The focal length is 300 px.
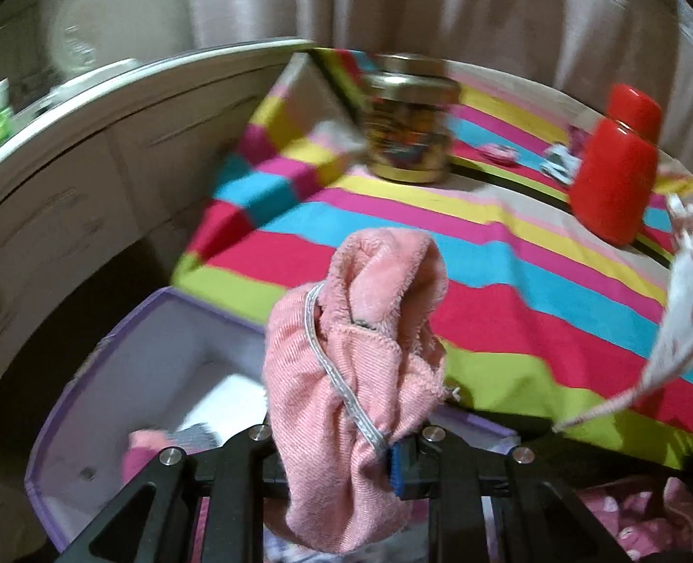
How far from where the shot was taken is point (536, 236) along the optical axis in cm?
30.2

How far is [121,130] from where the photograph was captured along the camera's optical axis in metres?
0.227

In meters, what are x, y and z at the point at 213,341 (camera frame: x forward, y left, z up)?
(0.262, 0.126, -0.056)

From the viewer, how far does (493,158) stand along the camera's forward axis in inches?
17.77

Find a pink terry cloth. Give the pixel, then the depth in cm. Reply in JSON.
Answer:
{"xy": [354, 360], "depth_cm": 9.4}

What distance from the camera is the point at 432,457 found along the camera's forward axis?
74 millimetres

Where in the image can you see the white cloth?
(691,301)

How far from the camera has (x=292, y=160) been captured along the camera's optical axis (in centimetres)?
34.0

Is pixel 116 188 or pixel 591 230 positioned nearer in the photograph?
pixel 116 188

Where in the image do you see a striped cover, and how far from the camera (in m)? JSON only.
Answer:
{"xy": [520, 277], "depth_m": 0.251}

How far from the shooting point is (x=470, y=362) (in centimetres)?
19.3

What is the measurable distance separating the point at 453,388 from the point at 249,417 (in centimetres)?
18.9

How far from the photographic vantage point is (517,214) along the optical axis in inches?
13.20

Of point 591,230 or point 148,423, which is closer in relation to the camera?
point 148,423

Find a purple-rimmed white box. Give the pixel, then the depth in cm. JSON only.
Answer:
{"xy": [105, 360], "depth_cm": 18.4}

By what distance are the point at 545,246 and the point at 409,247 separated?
26.5 cm

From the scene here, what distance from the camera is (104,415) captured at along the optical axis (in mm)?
178

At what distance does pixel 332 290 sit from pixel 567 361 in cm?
20.5

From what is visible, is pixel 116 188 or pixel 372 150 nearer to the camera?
pixel 116 188

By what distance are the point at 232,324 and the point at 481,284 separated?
0.210 metres

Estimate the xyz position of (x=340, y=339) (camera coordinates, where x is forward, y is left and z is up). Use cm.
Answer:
(9.7, 0.2, -1.9)
